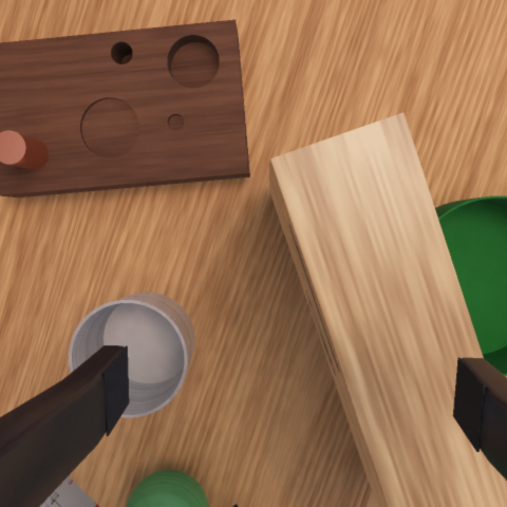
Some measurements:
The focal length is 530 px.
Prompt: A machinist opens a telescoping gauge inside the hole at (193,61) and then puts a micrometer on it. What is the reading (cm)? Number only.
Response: 3

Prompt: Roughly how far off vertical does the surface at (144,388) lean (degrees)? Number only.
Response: 4

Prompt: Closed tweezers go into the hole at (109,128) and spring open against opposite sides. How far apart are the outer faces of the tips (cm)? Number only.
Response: 4

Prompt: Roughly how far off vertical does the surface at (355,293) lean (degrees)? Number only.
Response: 90

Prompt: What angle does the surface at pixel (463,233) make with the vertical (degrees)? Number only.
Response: 90

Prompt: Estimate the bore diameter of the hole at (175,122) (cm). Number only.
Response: 1

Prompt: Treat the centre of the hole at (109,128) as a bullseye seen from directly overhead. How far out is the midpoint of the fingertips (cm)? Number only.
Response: 15

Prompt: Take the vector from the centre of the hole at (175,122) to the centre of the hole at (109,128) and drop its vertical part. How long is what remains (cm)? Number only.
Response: 4

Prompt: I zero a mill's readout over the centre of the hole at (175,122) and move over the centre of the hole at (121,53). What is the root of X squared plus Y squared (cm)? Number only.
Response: 6

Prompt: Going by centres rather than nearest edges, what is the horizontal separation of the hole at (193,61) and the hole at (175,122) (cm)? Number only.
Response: 4

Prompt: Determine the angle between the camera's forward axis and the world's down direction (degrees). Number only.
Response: 4

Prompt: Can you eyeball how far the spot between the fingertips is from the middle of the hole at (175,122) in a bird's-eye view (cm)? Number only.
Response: 12

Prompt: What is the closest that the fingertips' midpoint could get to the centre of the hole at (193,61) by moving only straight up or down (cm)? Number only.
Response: 15

